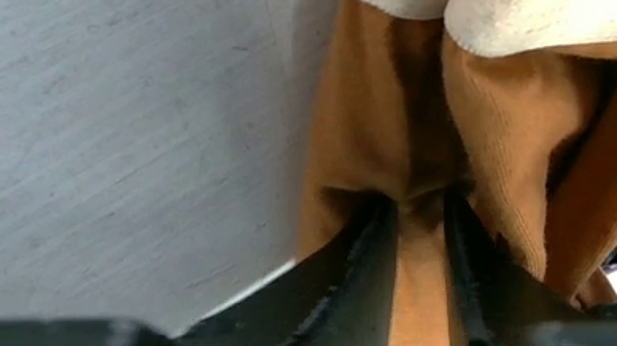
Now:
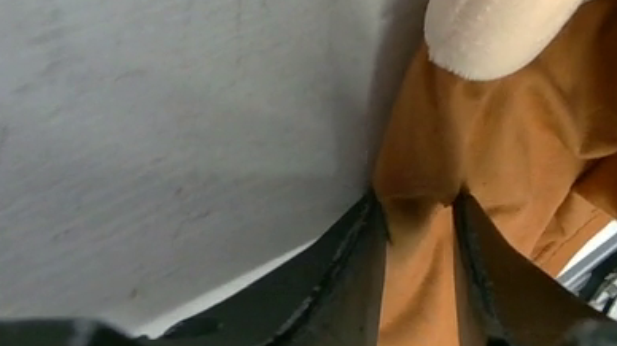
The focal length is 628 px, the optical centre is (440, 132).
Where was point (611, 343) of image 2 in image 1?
on the gripper
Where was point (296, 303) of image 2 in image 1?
on the gripper
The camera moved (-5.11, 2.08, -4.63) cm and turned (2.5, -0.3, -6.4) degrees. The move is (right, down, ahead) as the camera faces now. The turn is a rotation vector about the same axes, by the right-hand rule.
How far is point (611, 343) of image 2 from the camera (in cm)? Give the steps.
Same point in image 1: it moves with the camera, so can't triangulate
Estimated depth ≈ 3.3 cm
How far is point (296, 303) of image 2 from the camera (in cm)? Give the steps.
Same point in image 1: it moves with the camera, so can't triangulate
Estimated depth ≈ 8.2 cm
